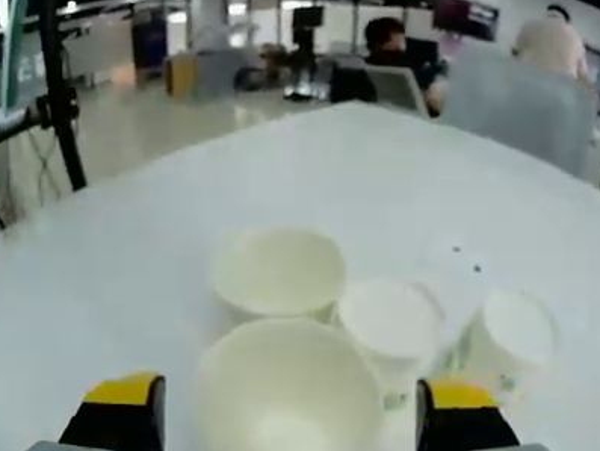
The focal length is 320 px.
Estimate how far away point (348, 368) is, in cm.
11.3
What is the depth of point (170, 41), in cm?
469.3
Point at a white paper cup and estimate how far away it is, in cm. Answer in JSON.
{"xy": [272, 273], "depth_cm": 16.6}
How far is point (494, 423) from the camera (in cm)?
6.6
